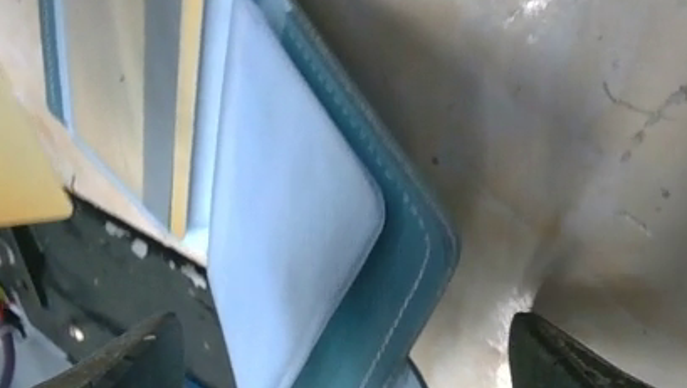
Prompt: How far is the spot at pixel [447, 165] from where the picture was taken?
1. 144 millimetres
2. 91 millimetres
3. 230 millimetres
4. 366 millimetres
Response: 1. 144 millimetres

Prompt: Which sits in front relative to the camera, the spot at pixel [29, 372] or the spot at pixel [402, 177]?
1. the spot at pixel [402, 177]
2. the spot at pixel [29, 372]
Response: 1. the spot at pixel [402, 177]

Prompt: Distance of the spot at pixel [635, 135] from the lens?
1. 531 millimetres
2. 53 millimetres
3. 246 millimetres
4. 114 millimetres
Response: 4. 114 millimetres

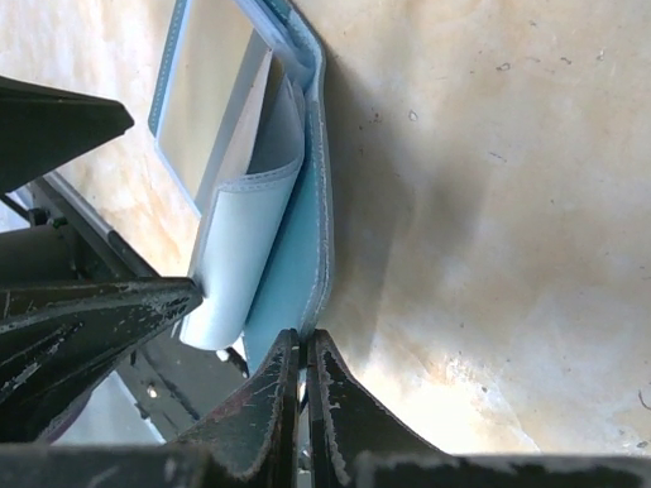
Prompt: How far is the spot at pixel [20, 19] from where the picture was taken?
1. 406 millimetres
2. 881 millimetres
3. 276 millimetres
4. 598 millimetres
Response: 1. 406 millimetres

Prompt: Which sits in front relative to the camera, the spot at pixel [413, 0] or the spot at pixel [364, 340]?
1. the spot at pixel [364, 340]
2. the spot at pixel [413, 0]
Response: 2. the spot at pixel [413, 0]

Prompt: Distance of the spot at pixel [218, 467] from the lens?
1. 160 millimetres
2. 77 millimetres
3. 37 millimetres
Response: 3. 37 millimetres

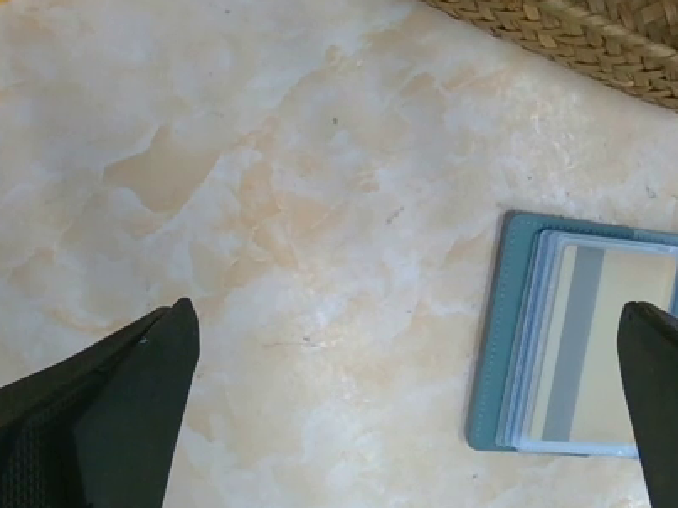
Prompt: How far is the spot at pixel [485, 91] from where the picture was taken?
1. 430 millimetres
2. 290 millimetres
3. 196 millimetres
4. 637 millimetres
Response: 2. 290 millimetres

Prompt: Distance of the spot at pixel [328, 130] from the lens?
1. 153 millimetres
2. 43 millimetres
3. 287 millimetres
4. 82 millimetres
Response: 3. 287 millimetres

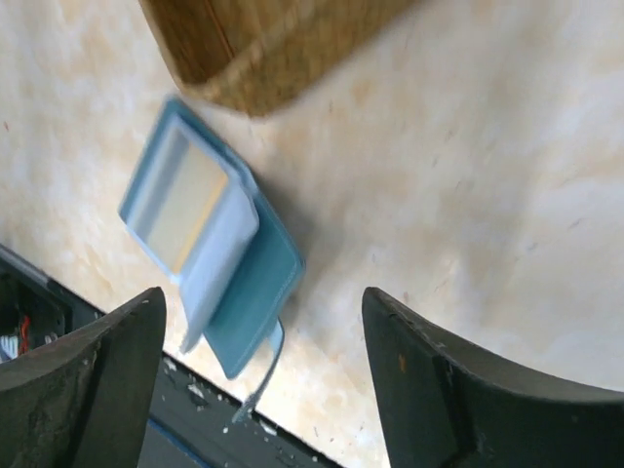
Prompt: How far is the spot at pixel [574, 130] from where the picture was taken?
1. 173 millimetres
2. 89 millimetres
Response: 1. 173 millimetres

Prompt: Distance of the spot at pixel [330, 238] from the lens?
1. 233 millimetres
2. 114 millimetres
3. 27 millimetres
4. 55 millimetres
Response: 1. 233 millimetres

